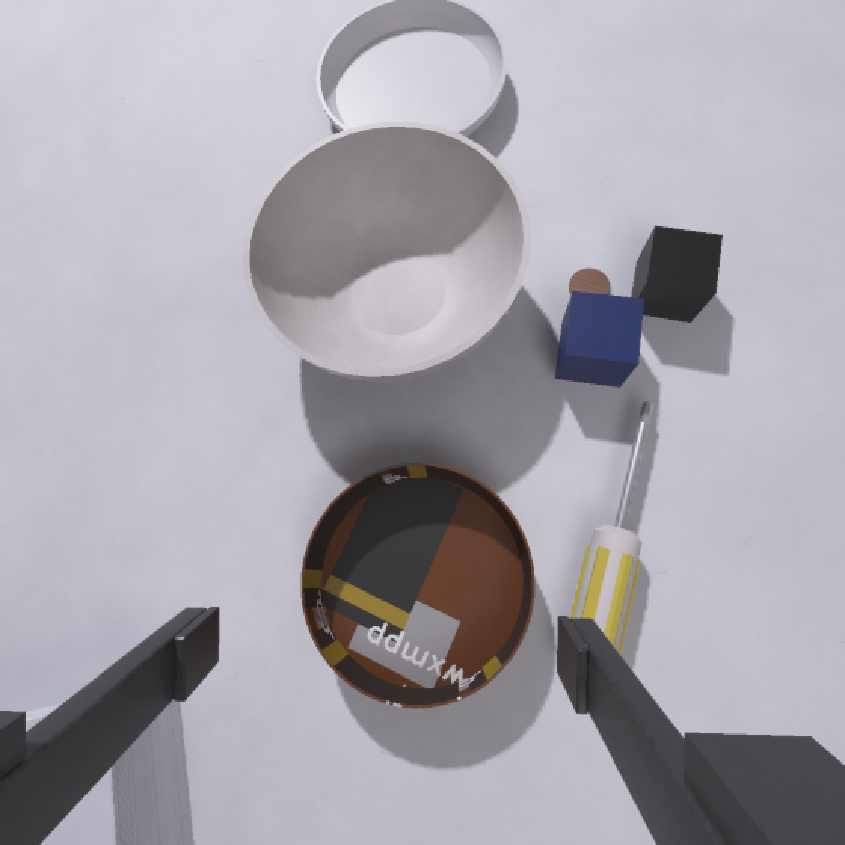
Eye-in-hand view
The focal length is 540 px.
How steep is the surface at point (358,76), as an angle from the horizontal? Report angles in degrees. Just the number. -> 0
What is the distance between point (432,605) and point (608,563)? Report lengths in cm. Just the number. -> 8
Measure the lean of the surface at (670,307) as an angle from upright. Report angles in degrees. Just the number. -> 0
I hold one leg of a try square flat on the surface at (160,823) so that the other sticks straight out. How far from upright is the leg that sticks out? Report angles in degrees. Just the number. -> 90
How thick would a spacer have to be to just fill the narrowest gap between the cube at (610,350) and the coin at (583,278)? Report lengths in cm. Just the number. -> 1
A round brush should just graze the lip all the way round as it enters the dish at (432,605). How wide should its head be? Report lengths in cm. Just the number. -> 9
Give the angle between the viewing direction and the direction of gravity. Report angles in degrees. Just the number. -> 16
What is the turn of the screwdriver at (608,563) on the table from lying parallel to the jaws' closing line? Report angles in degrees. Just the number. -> 73
